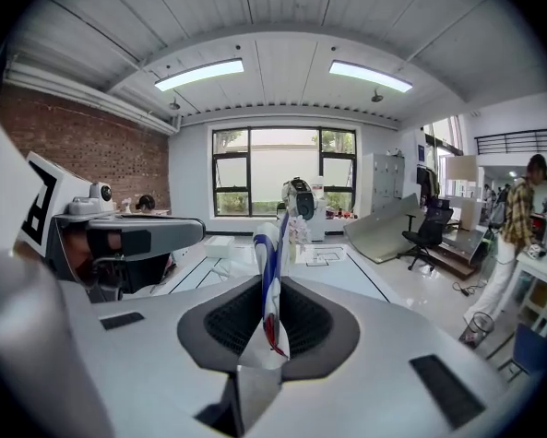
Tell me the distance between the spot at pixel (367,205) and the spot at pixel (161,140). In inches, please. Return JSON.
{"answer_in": 193.1}

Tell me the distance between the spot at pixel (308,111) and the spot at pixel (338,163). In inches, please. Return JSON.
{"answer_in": 56.3}

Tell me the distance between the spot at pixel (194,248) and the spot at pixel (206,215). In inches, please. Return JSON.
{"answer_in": 37.5}

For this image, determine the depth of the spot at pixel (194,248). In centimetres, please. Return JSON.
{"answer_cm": 251.0}

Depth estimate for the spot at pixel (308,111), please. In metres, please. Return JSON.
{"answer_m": 2.426}

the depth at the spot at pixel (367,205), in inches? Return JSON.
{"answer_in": 104.5}

